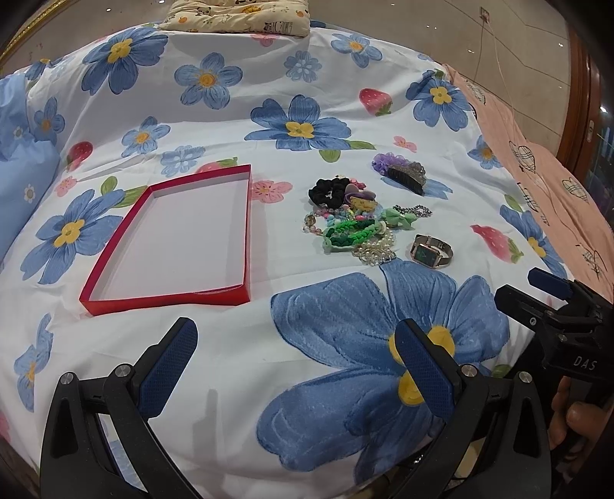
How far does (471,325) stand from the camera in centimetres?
19.2

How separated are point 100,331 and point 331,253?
259mm

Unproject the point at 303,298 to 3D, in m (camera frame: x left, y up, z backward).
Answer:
(-0.006, -0.037, -0.192)

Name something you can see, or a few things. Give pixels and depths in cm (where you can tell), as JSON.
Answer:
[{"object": "rose-gold watch", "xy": [432, 250], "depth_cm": 25.0}, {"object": "pink blanket", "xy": [537, 161]}, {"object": "shallow red tray", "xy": [246, 230]}, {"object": "purple scrunchie", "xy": [387, 162], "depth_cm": 44.6}]

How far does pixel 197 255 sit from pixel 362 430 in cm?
25.7

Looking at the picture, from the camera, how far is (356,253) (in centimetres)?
26.9

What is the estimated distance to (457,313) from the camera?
0.201 m

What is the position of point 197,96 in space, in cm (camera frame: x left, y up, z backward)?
(25.9, 40.8, -48.3)

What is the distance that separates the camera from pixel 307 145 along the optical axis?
20.76 inches

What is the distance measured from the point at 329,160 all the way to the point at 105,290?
46.5cm

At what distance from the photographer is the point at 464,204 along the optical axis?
1.261 ft

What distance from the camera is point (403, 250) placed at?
0.909 ft

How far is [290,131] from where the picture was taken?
57.1 centimetres

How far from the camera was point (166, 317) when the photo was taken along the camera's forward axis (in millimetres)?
174

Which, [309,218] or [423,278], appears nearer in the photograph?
[423,278]

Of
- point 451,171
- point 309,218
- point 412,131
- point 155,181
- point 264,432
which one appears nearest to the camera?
point 264,432

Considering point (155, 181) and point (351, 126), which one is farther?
point (351, 126)

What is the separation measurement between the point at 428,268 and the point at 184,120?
0.643m
